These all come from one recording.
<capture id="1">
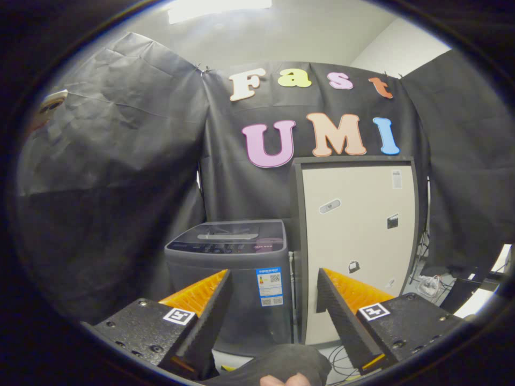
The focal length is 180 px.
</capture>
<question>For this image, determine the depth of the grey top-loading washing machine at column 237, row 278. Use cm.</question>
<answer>40.4</answer>
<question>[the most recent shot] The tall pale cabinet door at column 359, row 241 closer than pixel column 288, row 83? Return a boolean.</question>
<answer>True</answer>
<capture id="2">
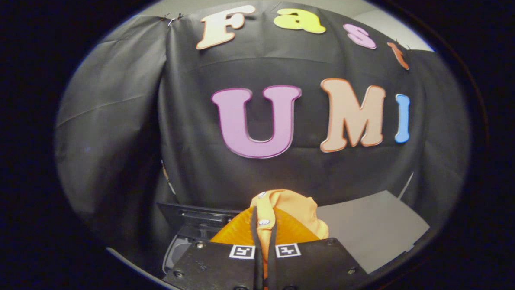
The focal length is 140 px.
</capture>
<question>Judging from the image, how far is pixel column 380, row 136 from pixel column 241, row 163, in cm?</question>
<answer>61.5</answer>
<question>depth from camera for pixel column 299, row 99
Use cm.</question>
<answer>44.1</answer>
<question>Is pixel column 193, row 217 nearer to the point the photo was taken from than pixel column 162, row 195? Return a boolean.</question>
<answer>True</answer>
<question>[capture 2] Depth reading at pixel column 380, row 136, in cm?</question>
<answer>43.4</answer>
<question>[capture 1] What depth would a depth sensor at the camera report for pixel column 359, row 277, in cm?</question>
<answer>37.9</answer>
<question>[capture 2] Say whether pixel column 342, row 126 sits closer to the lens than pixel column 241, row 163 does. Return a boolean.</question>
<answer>True</answer>
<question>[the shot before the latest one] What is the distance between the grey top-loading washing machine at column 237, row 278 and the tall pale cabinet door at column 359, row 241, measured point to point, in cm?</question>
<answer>33.3</answer>
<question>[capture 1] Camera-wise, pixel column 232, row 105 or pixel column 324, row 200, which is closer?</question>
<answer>pixel column 324, row 200</answer>
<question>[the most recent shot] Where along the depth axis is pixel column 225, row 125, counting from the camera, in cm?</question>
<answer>51.1</answer>
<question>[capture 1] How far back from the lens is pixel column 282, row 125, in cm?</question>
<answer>90.8</answer>
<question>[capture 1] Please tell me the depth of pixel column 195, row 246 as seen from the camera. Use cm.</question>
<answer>46.7</answer>
